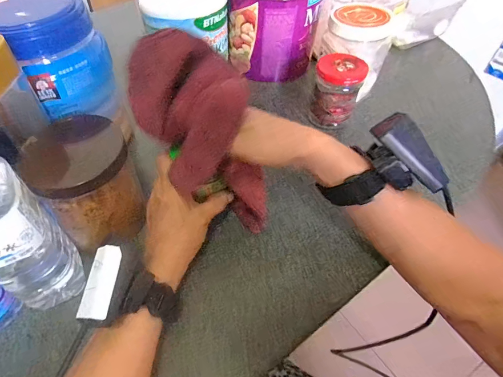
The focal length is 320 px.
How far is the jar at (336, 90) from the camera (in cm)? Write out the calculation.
Edges: (349, 54), (319, 126)
Real span: about 11.4 cm
Span in the image = sqrt((349 - 319)^2 + (126 - 54)^2) = 78 px
Distance = focal length * real span / span in the image = 320 * 11.4 / 78 = 46.8 cm
